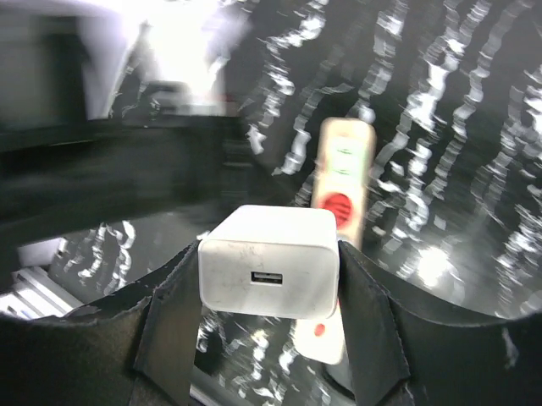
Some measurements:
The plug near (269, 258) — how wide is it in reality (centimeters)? Maybe 5.2 cm.
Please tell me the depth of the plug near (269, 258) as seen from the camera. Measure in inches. Approximately 4.7 in.
